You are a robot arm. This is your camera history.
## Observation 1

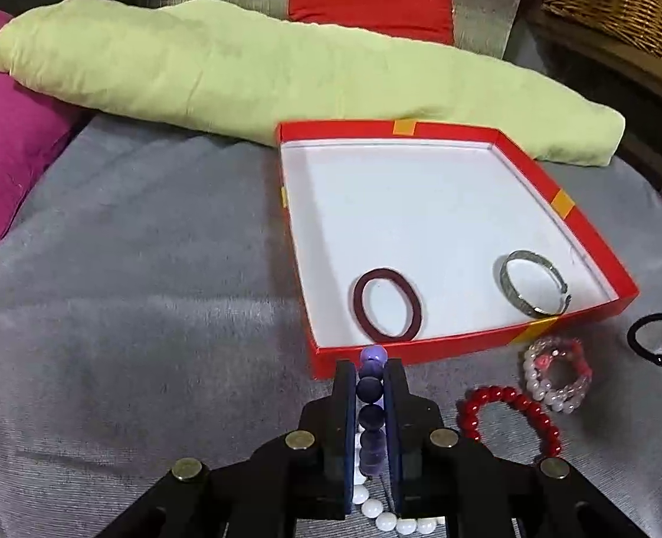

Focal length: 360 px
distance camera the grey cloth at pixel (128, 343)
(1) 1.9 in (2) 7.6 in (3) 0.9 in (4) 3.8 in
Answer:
2
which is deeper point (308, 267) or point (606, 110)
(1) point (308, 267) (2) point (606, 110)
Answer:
2
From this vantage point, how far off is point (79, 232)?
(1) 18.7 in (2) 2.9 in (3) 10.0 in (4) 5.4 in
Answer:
3
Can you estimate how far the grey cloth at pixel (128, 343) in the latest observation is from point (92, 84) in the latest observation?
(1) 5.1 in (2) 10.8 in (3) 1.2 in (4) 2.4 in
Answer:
2
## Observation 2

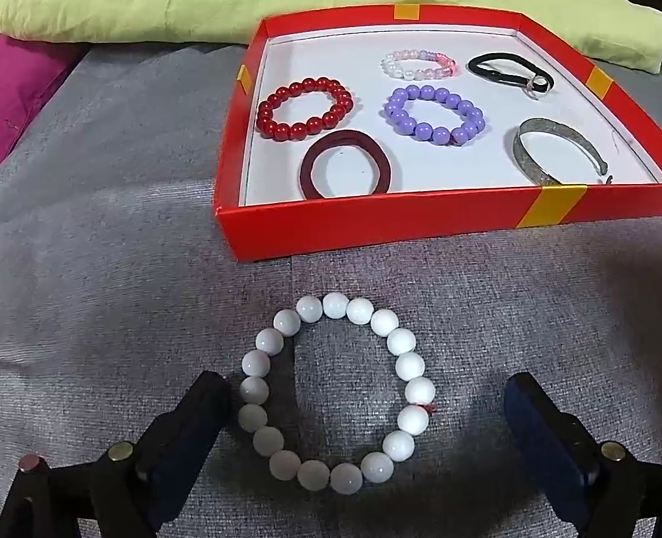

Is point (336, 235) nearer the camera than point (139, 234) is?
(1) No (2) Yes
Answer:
2
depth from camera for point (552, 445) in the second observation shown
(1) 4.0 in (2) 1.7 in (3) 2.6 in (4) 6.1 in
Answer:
3
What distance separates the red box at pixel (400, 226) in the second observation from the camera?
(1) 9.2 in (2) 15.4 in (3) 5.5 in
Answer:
3
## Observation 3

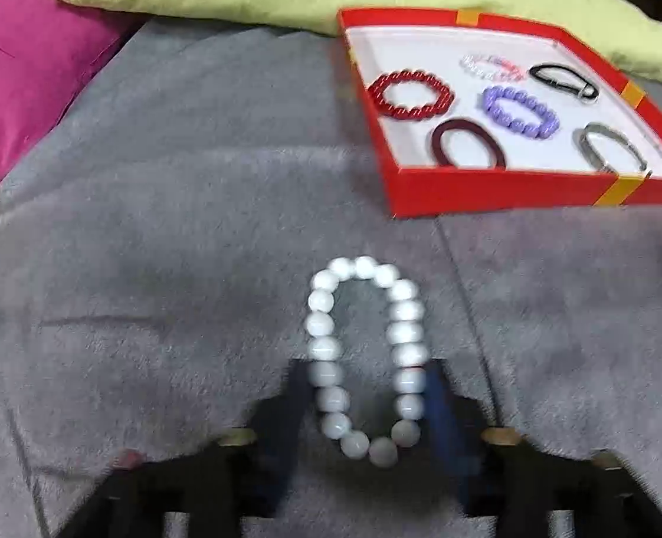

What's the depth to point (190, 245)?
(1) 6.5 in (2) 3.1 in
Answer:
1
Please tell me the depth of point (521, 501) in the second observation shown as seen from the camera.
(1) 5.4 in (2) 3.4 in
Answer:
2
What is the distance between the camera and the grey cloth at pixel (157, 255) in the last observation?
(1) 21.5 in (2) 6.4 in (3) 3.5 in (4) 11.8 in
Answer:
2
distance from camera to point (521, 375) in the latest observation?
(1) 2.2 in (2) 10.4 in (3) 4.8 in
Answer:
3
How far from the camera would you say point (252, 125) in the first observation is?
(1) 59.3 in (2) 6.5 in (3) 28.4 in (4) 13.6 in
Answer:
4
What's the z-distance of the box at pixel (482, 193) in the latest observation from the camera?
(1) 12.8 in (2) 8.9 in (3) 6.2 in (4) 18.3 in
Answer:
3
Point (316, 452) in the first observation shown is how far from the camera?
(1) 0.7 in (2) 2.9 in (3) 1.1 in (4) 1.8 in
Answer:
2
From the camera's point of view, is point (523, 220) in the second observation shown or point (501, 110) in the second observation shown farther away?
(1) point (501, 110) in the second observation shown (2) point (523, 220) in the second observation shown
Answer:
1
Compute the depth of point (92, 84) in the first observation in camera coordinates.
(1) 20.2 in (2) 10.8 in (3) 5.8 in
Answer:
2
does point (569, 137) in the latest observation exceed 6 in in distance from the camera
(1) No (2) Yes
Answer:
2
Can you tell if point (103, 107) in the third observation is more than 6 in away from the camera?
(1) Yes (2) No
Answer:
1
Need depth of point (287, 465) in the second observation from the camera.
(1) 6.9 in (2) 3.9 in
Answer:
2
